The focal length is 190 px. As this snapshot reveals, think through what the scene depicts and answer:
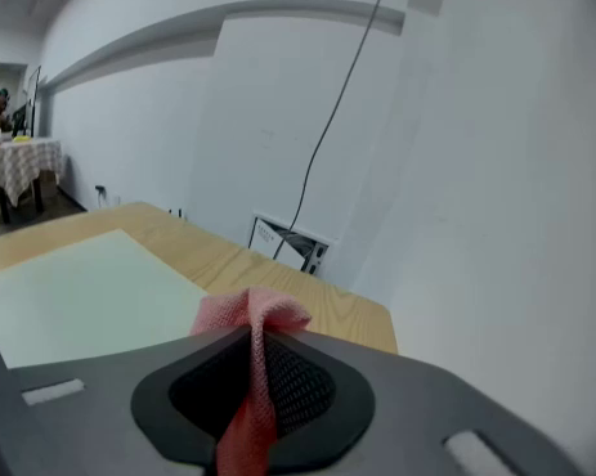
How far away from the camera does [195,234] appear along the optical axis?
347mm

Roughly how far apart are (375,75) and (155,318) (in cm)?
74.6

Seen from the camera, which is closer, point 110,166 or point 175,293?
point 175,293

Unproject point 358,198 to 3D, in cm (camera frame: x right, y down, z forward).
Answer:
(18.3, -11.5, 57.8)

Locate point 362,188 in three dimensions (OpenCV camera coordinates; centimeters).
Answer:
(19.3, -14.4, 56.6)

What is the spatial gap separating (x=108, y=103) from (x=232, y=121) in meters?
1.22

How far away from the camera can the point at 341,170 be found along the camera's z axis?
59.6 cm

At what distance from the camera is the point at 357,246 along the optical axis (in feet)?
2.02

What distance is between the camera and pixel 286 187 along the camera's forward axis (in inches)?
26.01

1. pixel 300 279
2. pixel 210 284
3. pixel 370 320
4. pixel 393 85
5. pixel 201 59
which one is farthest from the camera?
pixel 201 59

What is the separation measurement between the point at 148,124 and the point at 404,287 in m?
1.33

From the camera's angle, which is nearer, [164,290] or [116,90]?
[164,290]

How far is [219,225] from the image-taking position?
2.556ft

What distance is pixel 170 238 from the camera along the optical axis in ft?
1.00

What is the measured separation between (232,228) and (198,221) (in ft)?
0.59

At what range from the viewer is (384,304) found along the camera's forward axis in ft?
1.18

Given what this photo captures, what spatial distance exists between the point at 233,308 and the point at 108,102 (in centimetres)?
176.5

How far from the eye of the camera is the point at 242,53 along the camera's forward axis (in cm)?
52.0

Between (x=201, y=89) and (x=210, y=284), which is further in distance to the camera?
(x=201, y=89)

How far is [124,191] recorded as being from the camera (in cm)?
98.5

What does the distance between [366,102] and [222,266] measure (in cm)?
60.5

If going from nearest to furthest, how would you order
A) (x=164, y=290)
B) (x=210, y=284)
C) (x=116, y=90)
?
(x=164, y=290)
(x=210, y=284)
(x=116, y=90)

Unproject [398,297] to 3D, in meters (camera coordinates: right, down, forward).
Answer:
(0.170, 0.100, 0.315)
